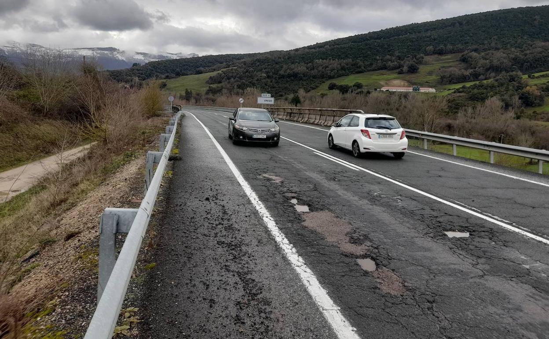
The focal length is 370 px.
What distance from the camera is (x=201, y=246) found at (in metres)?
4.63

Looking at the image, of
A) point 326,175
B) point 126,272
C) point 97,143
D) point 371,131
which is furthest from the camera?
point 97,143

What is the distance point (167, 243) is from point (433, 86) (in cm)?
8178

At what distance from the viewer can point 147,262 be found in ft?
13.5

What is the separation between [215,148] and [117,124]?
5.60 metres

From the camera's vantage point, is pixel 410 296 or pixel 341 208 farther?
pixel 341 208

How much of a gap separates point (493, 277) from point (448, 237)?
4.09 ft

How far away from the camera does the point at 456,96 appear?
58.8 meters

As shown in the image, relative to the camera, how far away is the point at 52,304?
3.33m

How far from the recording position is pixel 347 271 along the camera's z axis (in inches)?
159

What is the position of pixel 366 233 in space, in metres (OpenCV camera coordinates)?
(1.30, 0.91, 5.25)

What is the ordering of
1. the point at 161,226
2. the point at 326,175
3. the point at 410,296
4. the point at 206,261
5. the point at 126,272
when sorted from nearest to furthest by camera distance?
the point at 126,272, the point at 410,296, the point at 206,261, the point at 161,226, the point at 326,175

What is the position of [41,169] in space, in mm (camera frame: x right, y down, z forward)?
(-16191, 15, 25750)

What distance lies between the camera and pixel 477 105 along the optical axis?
51156mm

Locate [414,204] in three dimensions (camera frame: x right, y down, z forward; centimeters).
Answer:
(258, 65, 686)

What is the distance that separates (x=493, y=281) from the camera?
154 inches

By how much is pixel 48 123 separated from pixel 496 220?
128 ft

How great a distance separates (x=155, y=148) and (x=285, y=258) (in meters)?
11.8

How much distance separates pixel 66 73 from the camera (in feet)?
127

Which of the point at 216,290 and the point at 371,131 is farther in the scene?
the point at 371,131

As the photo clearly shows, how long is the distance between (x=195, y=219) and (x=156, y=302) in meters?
2.43

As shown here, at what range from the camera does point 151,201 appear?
4090 mm

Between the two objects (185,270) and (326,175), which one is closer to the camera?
(185,270)
